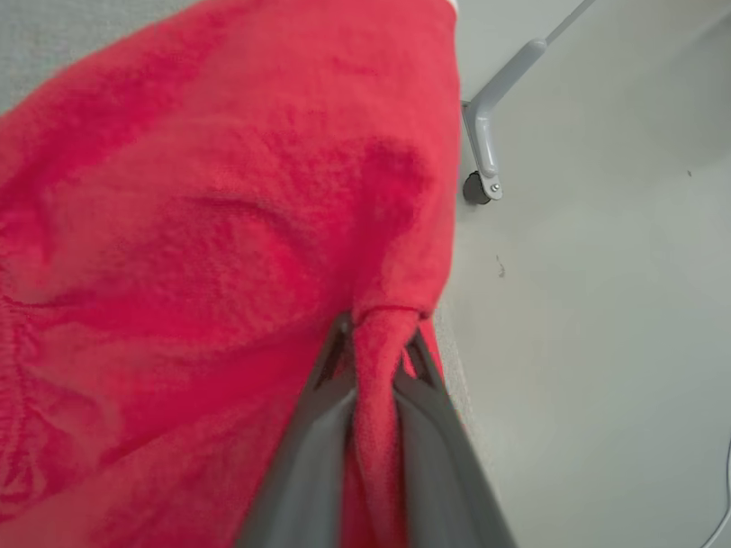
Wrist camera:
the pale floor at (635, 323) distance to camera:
27 inches
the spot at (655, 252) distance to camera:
30 inches
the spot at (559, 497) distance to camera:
20 inches
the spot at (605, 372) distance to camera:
25 inches
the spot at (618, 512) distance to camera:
21 inches
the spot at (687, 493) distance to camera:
23 inches
